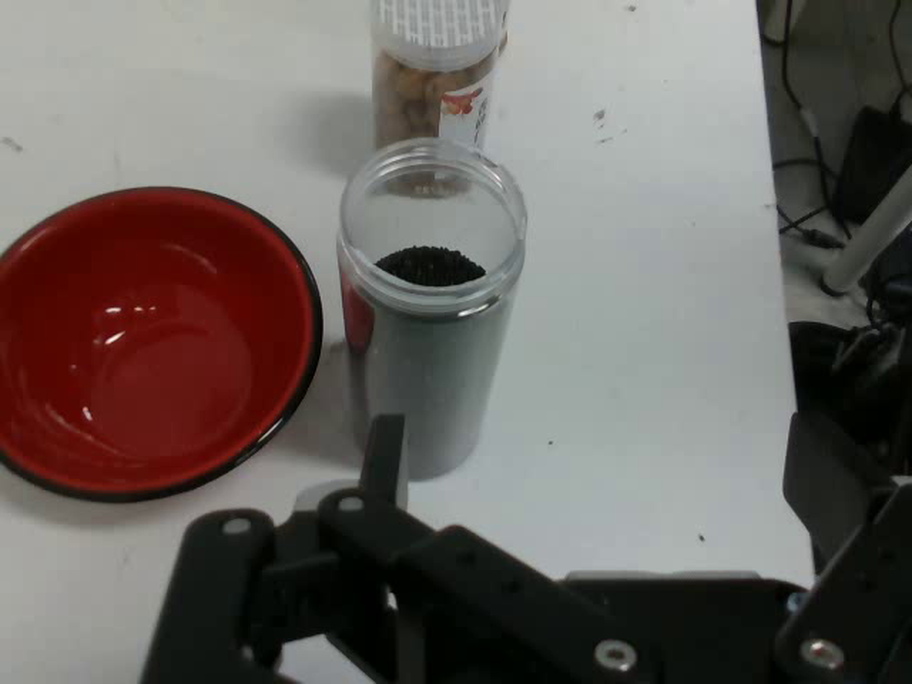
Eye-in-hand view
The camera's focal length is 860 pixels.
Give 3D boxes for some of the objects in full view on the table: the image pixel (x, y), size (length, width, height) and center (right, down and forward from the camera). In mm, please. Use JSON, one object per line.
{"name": "clear plastic jar", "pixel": [429, 356], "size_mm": [62, 59, 178], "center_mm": [-13, 2, 357]}

